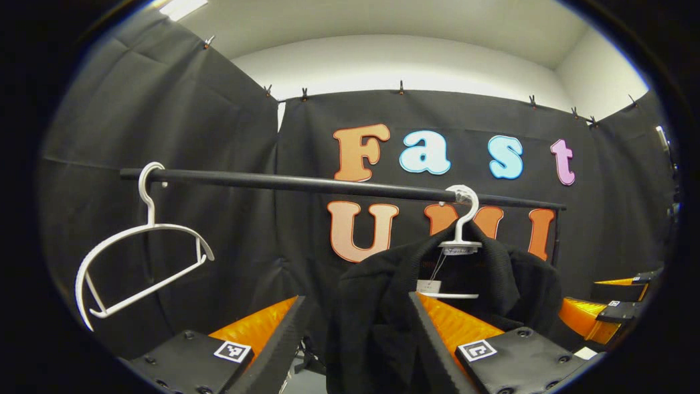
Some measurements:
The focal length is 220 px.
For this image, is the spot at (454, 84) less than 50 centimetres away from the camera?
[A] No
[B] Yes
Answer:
A
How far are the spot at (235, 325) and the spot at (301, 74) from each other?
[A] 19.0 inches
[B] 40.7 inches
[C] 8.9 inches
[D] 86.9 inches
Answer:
D
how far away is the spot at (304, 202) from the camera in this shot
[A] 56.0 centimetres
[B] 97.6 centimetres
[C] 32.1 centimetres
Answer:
B
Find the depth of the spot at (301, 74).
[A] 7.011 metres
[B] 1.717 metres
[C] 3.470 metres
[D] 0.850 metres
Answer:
B
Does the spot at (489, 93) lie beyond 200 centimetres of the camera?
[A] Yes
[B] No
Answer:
B
